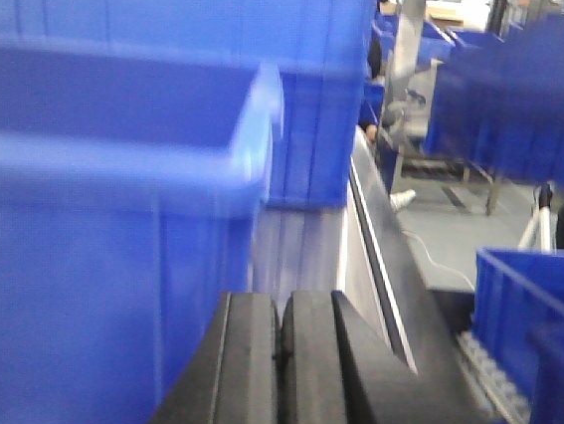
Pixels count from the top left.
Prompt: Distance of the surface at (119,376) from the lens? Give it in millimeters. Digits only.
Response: 236

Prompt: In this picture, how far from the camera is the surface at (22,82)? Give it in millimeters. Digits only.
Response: 501

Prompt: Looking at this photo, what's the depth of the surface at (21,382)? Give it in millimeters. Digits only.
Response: 239

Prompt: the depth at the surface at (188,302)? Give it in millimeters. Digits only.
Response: 216

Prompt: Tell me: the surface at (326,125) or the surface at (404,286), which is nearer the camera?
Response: surface at (404,286)

